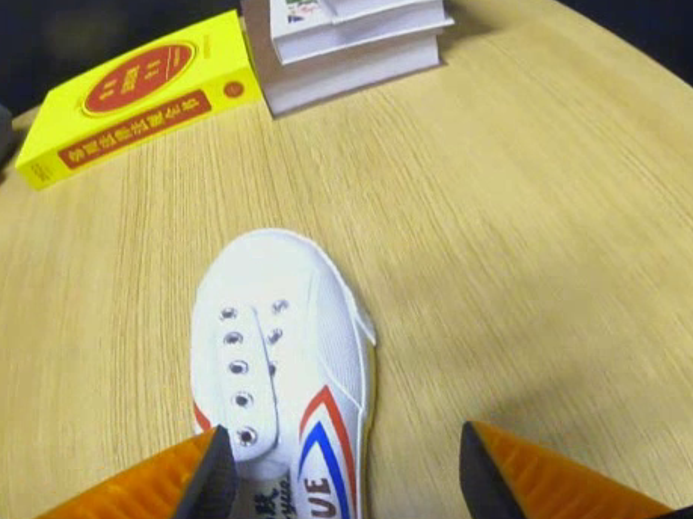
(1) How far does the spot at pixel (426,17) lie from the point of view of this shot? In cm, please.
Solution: Approx. 38.7 cm
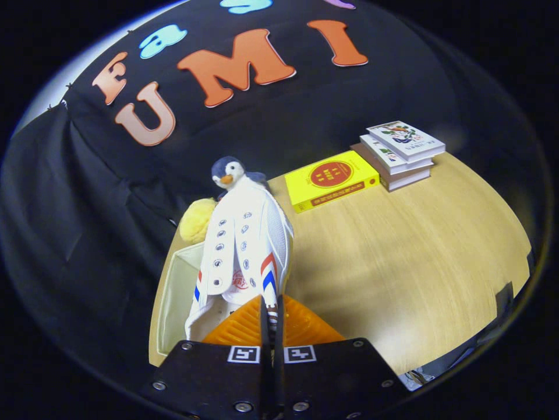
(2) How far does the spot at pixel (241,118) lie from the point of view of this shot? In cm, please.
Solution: Approx. 67.1 cm
